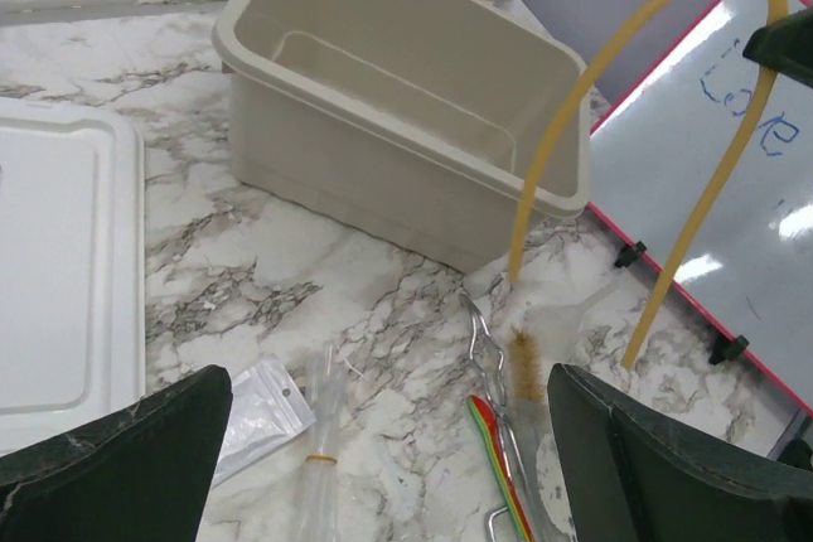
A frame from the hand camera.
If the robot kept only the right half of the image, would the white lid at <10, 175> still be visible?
no
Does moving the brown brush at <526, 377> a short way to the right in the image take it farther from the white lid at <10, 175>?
yes
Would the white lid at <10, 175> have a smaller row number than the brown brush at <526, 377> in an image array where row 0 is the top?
yes
